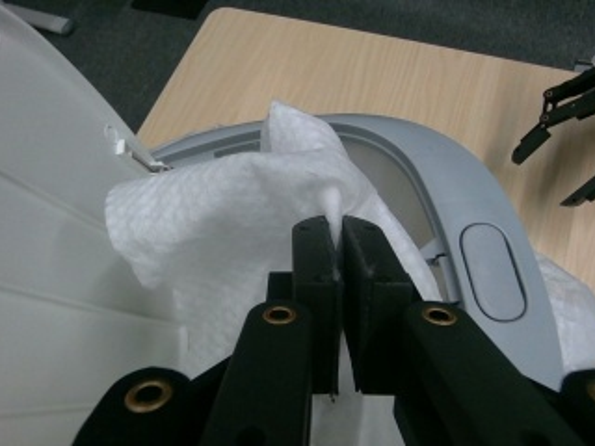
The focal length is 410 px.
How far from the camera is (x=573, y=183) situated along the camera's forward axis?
0.43 m

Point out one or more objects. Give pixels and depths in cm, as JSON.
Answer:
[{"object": "crumpled white paper towel", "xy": [220, 223], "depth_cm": 14.4}]

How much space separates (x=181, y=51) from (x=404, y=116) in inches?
50.48

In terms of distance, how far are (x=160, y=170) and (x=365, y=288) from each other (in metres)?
0.16

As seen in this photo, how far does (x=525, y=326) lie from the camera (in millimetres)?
159

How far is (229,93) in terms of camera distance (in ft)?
1.77

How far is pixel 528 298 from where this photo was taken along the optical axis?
0.16 metres

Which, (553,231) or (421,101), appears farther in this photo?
(421,101)

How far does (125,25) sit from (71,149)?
1.75 meters

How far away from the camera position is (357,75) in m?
0.53

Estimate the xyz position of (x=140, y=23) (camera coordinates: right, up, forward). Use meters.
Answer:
(-0.628, 0.800, 1.605)

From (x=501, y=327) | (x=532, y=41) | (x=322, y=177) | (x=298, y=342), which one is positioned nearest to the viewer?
(x=298, y=342)

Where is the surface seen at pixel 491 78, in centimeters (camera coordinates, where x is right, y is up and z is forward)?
(24.0, 17.8, 49.6)

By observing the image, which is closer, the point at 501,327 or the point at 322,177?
the point at 322,177

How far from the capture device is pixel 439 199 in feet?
0.59

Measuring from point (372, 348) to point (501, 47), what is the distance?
155.7 cm

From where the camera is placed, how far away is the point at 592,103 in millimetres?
356

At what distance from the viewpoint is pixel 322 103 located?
1.691 ft
